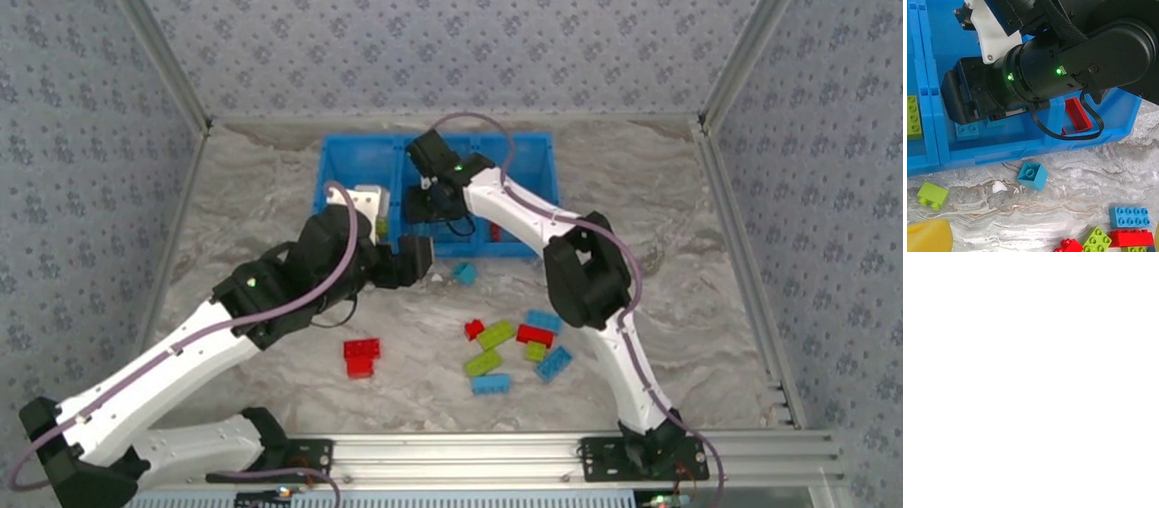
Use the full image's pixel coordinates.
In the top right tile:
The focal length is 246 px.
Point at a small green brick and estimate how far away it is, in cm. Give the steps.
Pixel: (932, 194)
Edges: (919, 190), (945, 202)
Apparent span = sqrt((945 - 919)^2 + (202 - 190)^2) = 29 px
Real span ≈ 3.4 cm
Depth = focal length * real span / apparent span = 246 * 3.4 / 29 = 28.8 cm
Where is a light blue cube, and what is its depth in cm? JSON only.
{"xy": [1032, 175], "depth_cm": 36.8}
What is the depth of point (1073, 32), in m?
0.156
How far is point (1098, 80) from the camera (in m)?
0.164
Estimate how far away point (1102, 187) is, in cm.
42.4
